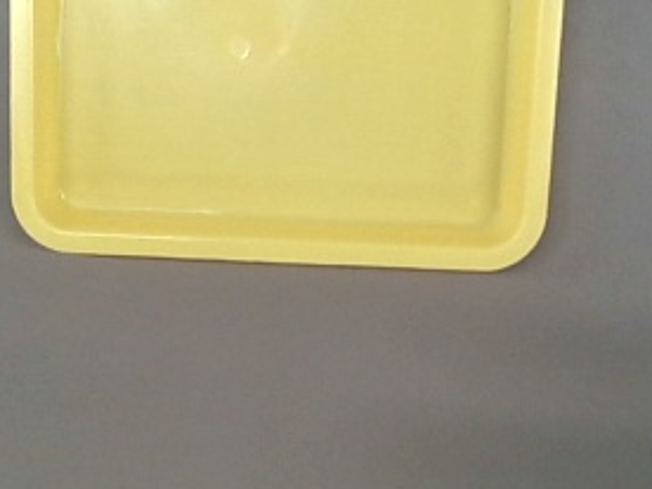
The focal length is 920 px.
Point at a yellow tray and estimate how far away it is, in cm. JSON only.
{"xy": [284, 53], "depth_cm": 58.4}
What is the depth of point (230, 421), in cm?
62.0
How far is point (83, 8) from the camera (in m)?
0.585
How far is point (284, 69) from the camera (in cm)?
58.6
